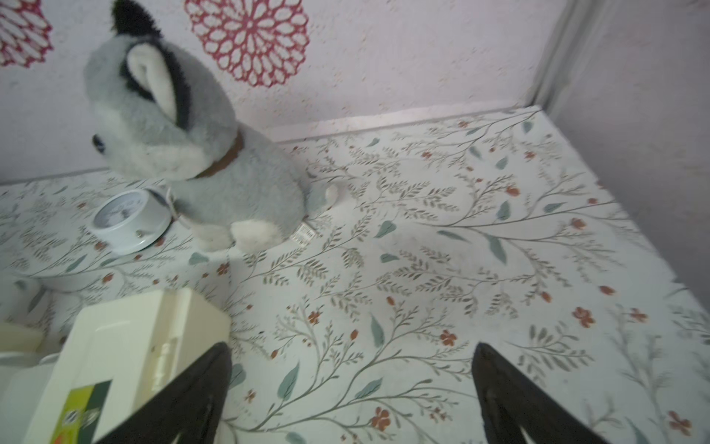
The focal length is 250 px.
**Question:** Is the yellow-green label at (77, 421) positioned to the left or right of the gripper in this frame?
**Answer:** left

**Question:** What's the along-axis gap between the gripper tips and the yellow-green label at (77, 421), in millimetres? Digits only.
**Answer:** 27

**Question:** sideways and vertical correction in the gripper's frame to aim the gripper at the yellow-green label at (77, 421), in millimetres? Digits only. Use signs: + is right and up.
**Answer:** [-182, -99]

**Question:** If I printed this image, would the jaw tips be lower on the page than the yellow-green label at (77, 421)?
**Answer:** no

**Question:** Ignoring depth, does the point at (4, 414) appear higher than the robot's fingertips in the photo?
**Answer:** no

